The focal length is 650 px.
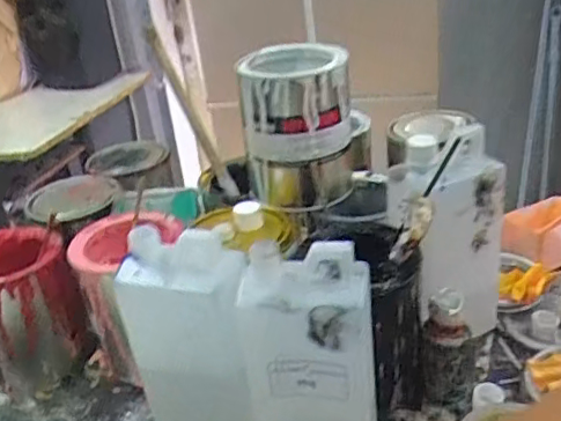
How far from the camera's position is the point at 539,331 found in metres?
0.672

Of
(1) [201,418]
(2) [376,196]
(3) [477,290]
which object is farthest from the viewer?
(2) [376,196]

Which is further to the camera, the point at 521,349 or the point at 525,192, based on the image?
the point at 525,192

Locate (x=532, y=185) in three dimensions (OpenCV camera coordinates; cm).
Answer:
(101.5, -10.0, 259.3)

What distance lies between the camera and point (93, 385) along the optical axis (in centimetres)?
69.1

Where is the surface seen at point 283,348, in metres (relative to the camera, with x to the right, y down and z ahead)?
(0.003, 0.102, 0.479)

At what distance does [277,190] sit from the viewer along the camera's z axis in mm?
653

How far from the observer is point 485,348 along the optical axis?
67.2 centimetres

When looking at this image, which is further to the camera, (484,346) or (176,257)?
(484,346)

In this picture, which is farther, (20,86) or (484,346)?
(20,86)

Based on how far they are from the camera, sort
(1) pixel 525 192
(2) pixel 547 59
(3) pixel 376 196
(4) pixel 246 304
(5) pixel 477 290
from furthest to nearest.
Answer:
(1) pixel 525 192 → (2) pixel 547 59 → (3) pixel 376 196 → (5) pixel 477 290 → (4) pixel 246 304

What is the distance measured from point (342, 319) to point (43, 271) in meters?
0.344

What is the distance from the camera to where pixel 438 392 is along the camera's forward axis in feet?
1.903

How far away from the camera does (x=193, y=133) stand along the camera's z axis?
228.6 cm

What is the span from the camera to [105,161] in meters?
0.899

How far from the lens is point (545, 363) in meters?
0.625

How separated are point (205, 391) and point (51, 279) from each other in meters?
0.225

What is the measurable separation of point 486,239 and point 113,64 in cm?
167.7

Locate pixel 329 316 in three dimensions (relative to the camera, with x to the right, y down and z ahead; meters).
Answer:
(0.034, 0.074, 0.452)

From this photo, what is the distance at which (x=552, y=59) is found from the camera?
6.471 ft

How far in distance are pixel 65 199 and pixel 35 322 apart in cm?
15.4

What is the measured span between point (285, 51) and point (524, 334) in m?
0.384

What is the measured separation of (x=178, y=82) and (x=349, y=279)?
1849 mm
